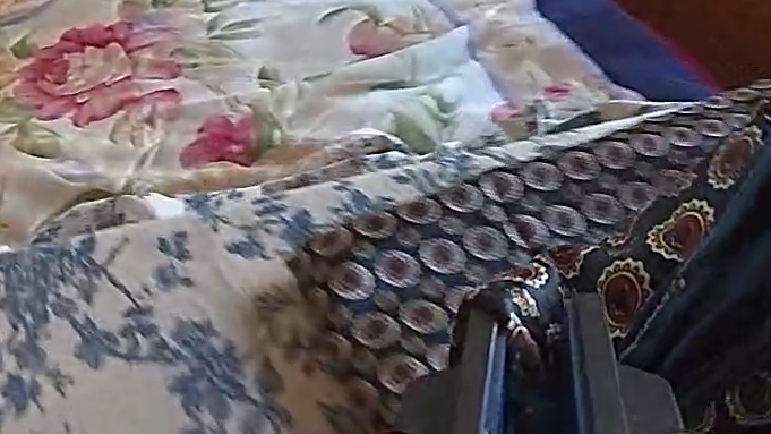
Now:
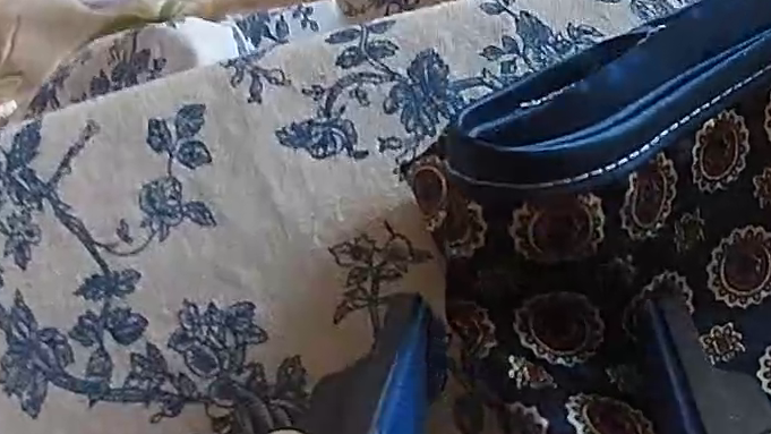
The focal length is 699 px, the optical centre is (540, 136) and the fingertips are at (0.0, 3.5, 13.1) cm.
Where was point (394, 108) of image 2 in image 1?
[285, 237]
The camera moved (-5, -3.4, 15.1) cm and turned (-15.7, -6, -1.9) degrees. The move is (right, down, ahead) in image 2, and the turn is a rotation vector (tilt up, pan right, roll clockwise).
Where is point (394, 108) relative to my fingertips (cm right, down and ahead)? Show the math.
Same point in image 1: (285, 237)
Lens distortion: too large to triangulate
Depth by eye ~ 15.7 cm
Right of the camera = (x - centre x) * depth / focal length = (394 - 540) * 15.7 / 699 = -3.3 cm
Down from the camera = (y - centre y) * depth / focal length = (108 - 136) * 15.7 / 699 = -0.6 cm
Offset = (right, down, depth) - fingertips = (-3.3, -0.6, 15.7) - (0.0, 3.5, 13.1) = (-3.3, -4.1, 2.6) cm
If I closed now, would that point be between the fingertips? no
